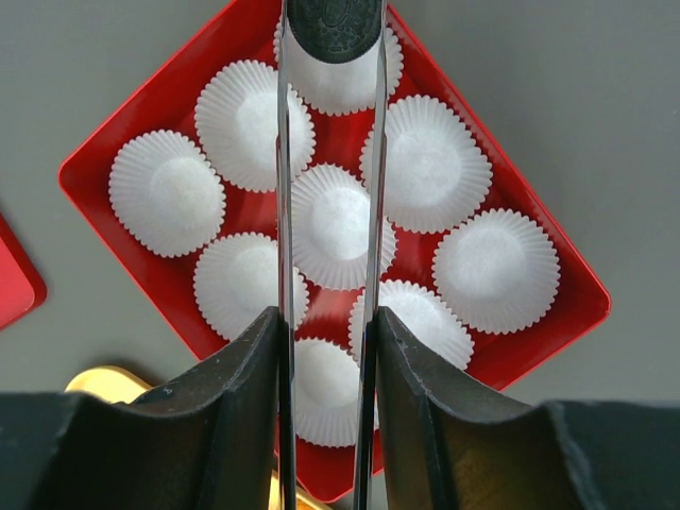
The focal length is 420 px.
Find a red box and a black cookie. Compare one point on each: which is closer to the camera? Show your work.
Red box: at (80, 175), depth ≈ 23.8 cm
Black cookie: at (332, 27), depth ≈ 13.2 cm
Depths: 13.2 < 23.8
Closer to the camera: black cookie
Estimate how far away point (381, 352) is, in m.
0.11
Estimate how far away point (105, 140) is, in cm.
23.3
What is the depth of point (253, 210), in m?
0.27
